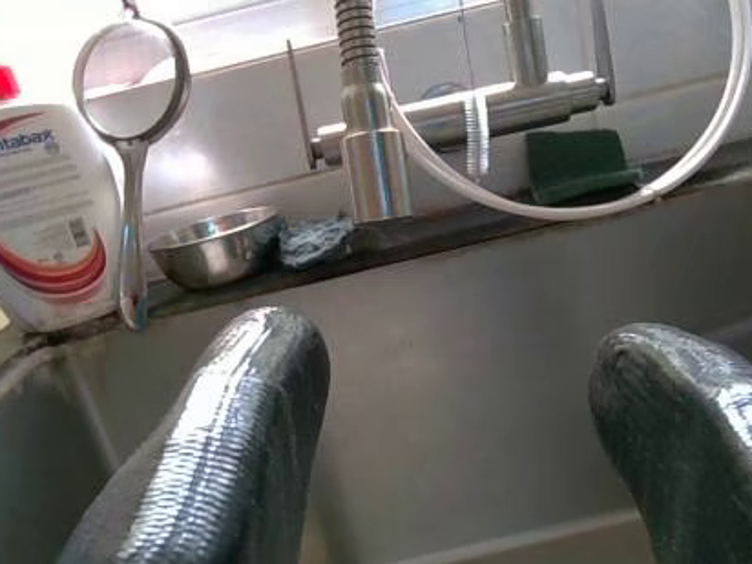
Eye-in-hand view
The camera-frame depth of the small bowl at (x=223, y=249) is 17.4 inches.
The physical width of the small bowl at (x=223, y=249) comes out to 3.0 inches.
